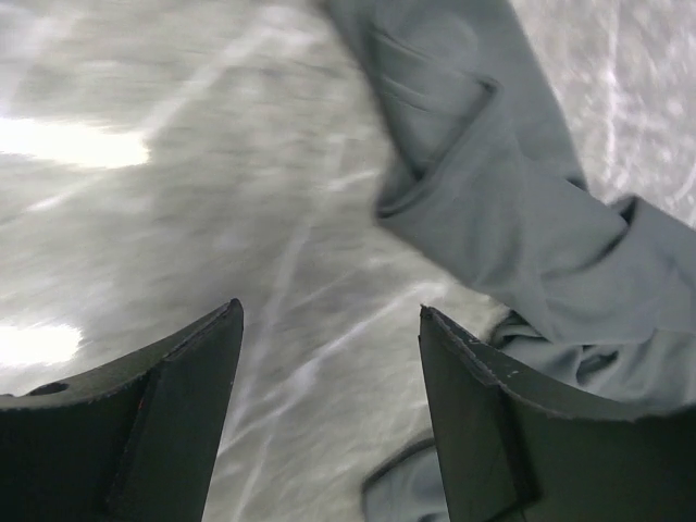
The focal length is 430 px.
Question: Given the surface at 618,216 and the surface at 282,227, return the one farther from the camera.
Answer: The surface at 618,216.

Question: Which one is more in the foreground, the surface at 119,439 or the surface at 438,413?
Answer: The surface at 119,439.

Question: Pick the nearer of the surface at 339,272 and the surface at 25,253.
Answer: The surface at 25,253.

